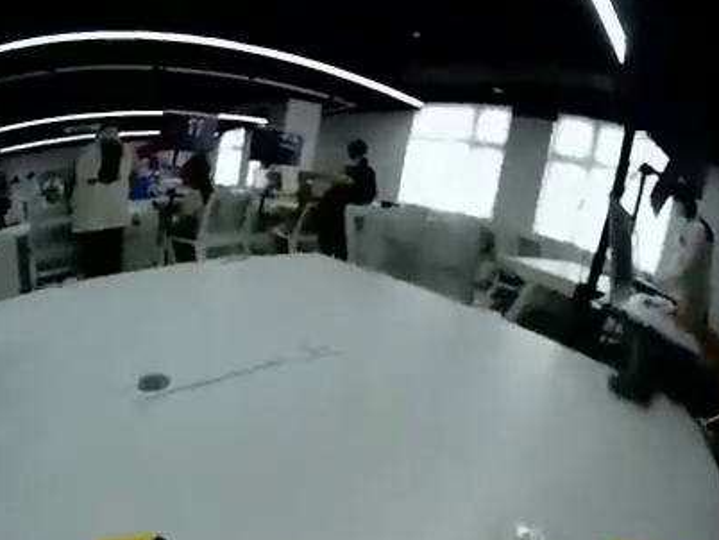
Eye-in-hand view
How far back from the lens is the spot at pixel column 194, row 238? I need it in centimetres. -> 233.6 centimeters
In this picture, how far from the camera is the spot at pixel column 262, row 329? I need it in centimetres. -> 54.7 centimeters
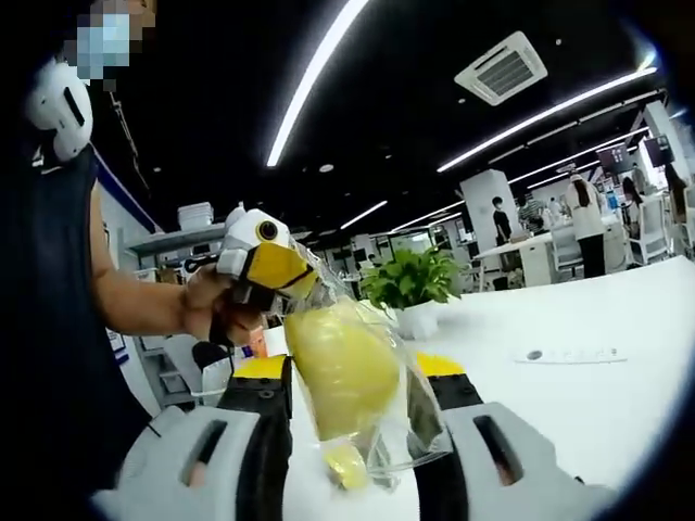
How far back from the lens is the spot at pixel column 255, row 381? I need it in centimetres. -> 7.9 centimeters
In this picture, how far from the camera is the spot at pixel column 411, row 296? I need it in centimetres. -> 72.4 centimeters
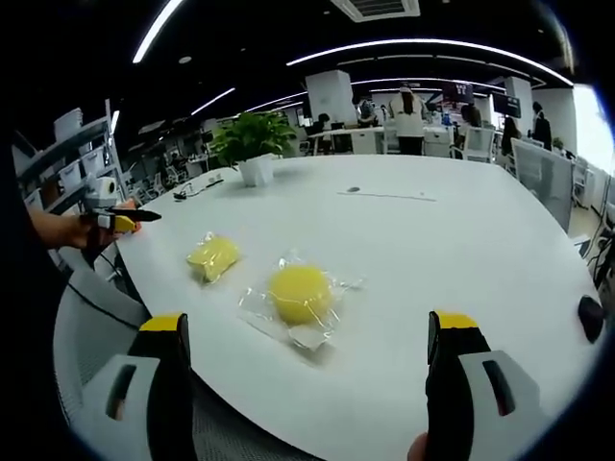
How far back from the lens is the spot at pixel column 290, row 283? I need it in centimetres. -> 25.0 centimeters
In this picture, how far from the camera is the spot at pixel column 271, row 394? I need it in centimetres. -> 15.5 centimeters
